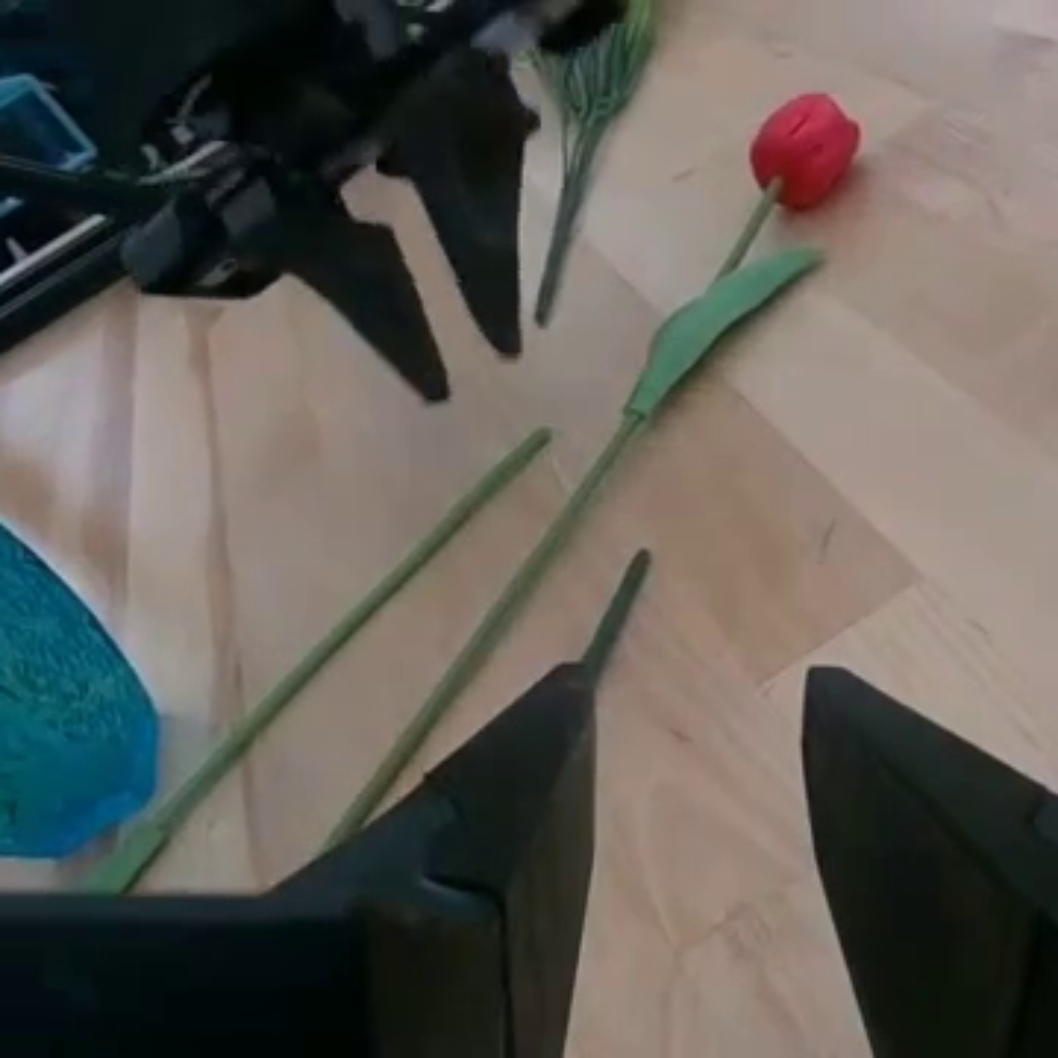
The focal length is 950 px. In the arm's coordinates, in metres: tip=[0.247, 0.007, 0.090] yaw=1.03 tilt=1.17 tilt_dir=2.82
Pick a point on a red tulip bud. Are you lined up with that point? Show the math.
Red tulip bud: at (803, 148)
Where the gripper would land if lowered vertically: (910, 975)
Offset right in the image ≈ 0.024 m, after correcting for the viewing angle (in raw pixels, the point is left of the landing spot)
Offset up in the image ≈ 0.273 m
Image right, in the arm's axes = (cos(yaw), sin(yaw)) = (cos(1.03), sin(1.03)) = (0.515, 0.857)
Image up, in the arm's axes = (-sin(yaw), cos(yaw)) = (-0.857, 0.515)
Move = offset right · image right + offset up · image up = 0.024 · (0.515, 0.857) + 0.273 · (-0.857, 0.515) = (-0.222, 0.161) m
Goal = tip + move = (0.247, 0.007) + (-0.222, 0.161) = (0.025, 0.168) m
Distance to move = √((-0.222)² + 0.161²) = 0.274 m
Lined up (within 0.02 m)? 0.274 ≥ 0.02, so no
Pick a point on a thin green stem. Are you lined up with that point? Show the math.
Thin green stem: at (530, 574)
Where the gripper would land if lowered vertically: (910, 975)
Offset right in the image ≈ -0.087 m
Offset up in the image ≈ 0.126 m
Image right, in the arm's axes = (cos(yaw), sin(yaw)) = (cos(1.03), sin(1.03)) = (0.515, 0.857)
Image up, in the arm's axes = (-sin(yaw), cos(yaw)) = (-0.857, 0.515)
Move = offset right · image right + offset up · image up = -0.087 · (0.515, 0.857) + 0.126 · (-0.857, 0.515) = (-0.153, -0.010) m
Goal = tip + move = (0.247, 0.007) + (-0.153, -0.010) = (0.094, -0.003) m
Distance to move = √((-0.153)² + (-0.010)²) = 0.153 m
Lined up (within 0.02 m)? 0.153 ≥ 0.02, so no
